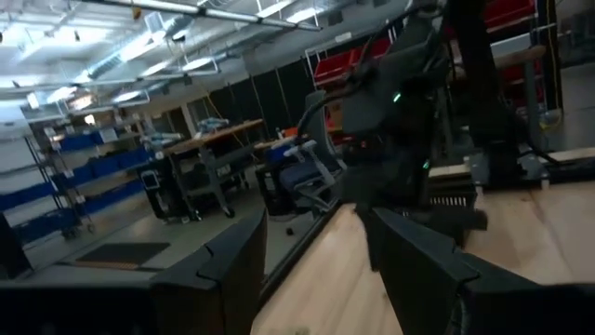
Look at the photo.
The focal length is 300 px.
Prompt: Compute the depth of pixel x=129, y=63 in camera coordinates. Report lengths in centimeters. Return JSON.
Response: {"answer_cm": 537.1}

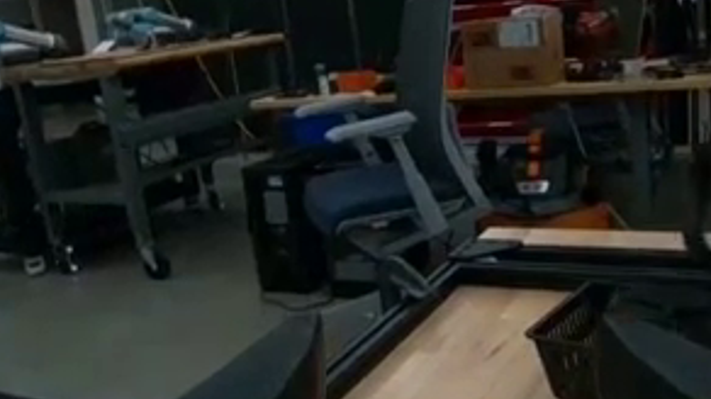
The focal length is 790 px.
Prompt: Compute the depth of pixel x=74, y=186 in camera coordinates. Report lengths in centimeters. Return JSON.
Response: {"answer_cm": 377.8}

